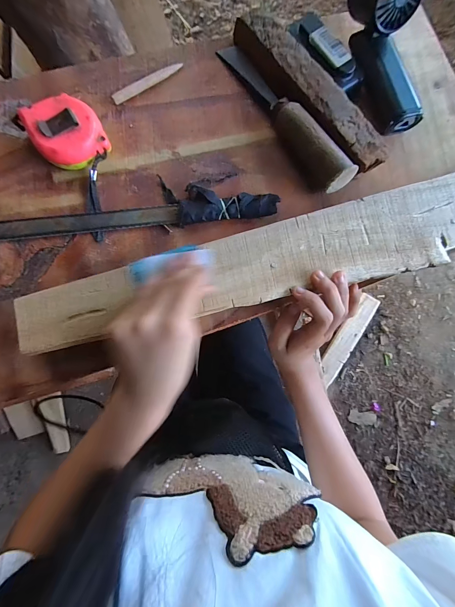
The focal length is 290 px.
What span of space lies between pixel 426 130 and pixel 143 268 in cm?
37.5

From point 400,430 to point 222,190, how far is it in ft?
4.16

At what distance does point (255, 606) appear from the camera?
0.17m

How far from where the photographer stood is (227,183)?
31.4 cm

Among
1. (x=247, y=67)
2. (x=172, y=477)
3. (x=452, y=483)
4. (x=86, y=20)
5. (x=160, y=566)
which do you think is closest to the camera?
(x=160, y=566)

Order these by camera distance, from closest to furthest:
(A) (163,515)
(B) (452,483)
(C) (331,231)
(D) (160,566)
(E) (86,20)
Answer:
(D) (160,566), (A) (163,515), (C) (331,231), (E) (86,20), (B) (452,483)

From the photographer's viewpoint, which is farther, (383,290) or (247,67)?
(383,290)

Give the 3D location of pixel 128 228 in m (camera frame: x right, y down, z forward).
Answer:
(-0.102, -0.077, 0.297)

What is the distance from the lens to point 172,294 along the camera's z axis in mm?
224

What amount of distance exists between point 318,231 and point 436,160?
0.636ft

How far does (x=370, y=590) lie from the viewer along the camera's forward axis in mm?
173

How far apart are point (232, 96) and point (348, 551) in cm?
43.4

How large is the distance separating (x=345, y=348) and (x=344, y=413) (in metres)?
0.26

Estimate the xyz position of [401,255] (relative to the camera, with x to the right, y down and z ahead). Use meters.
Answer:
(0.178, -0.049, 0.296)

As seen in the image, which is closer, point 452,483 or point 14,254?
point 14,254

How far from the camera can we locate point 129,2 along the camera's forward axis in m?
0.87

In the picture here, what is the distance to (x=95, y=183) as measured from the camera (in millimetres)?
299

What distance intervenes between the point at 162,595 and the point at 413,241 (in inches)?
14.02

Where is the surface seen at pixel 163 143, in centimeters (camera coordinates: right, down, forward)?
(-7.0, -17.6, 31.7)

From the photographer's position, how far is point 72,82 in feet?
1.04

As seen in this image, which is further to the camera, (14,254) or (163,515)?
(14,254)

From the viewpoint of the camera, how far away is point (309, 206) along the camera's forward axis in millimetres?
319

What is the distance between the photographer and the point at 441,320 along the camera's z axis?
1219 millimetres
